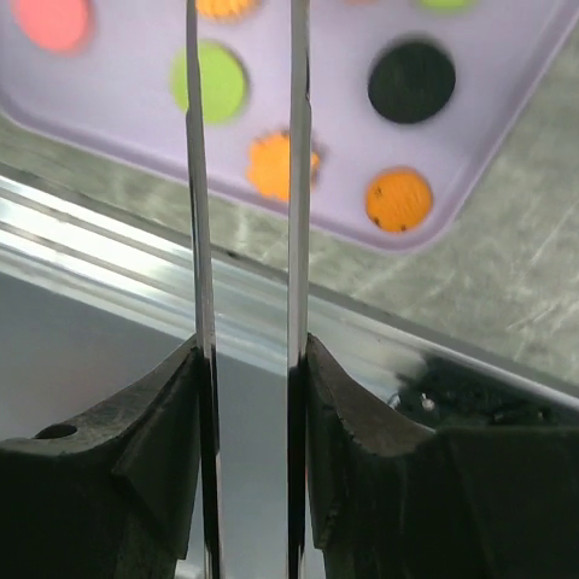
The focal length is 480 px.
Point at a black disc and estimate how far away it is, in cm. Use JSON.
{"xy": [413, 77], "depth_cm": 25.2}
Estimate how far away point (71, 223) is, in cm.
35.3
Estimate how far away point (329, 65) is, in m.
0.265
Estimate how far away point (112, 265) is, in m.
0.371
